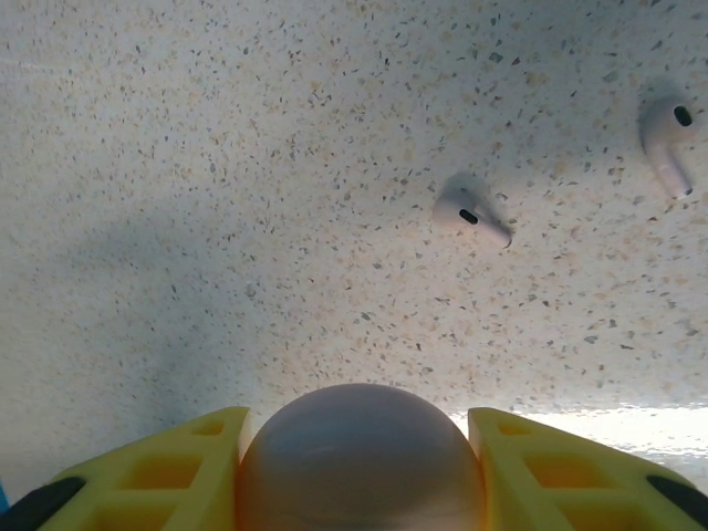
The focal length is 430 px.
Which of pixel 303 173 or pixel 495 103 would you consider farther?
pixel 303 173

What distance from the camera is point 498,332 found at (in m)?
0.18

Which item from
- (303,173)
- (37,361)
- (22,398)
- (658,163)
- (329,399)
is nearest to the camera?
(329,399)

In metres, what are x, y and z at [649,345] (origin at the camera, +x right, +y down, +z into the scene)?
(0.108, 0.028, 0.158)

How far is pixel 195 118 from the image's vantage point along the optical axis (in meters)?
0.24

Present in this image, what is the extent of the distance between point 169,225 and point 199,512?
0.760 feet

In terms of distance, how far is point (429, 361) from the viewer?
20.1 centimetres

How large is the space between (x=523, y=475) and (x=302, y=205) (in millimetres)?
172

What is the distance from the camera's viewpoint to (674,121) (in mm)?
132

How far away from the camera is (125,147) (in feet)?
0.88

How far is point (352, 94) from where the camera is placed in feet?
0.63

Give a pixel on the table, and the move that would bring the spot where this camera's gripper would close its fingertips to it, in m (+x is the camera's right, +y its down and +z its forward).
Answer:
[221,166], offset (-0.074, -0.091, 0.142)

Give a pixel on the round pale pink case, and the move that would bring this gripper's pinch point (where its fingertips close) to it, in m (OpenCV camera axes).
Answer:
(360, 437), offset (-0.001, -0.004, -0.013)

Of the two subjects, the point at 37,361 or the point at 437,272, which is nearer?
the point at 437,272

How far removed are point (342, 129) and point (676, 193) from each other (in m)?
0.13

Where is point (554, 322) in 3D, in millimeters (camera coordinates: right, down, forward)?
(79, 21, 171)

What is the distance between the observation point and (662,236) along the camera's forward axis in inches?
5.87

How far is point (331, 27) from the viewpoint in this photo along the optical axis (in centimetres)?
19.0

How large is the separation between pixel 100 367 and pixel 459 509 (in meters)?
0.34
